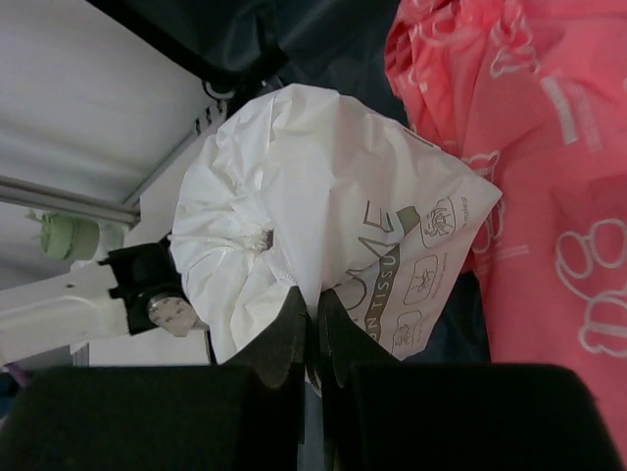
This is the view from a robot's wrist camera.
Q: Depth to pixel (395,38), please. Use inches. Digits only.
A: 11.9
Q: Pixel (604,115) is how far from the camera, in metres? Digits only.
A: 0.202
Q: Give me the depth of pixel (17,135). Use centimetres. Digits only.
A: 62.5
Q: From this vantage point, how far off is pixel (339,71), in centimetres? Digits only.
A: 38.9
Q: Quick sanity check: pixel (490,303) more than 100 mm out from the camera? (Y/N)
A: Y
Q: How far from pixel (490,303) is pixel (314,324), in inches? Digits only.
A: 6.0
